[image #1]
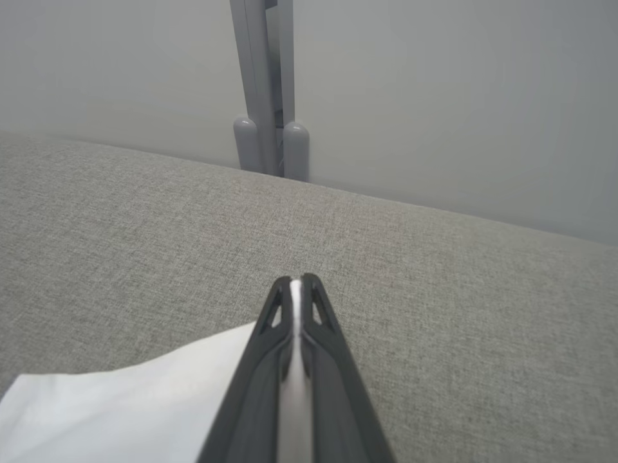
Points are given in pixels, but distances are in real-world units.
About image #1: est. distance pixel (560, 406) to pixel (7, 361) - 8.5in
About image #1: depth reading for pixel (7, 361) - 4.6in
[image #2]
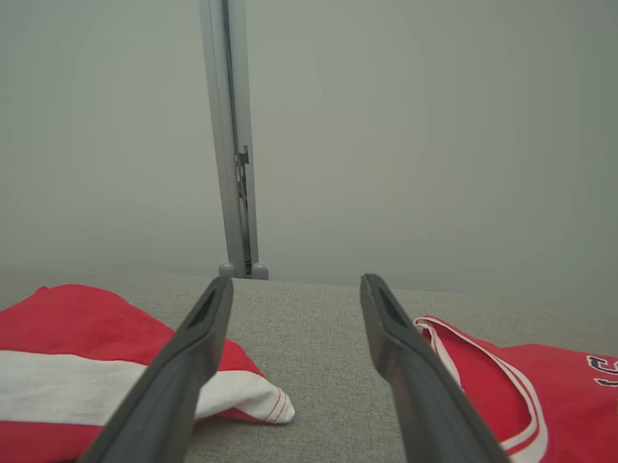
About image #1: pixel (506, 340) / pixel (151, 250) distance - 6.8in
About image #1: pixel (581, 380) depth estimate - 4.8in
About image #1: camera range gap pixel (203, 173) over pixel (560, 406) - 4.2in
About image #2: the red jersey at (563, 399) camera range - 8.6in
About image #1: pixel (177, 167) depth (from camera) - 8.9in
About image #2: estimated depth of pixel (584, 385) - 9.0in
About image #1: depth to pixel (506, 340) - 5.2in
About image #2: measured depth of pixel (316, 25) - 21.3in
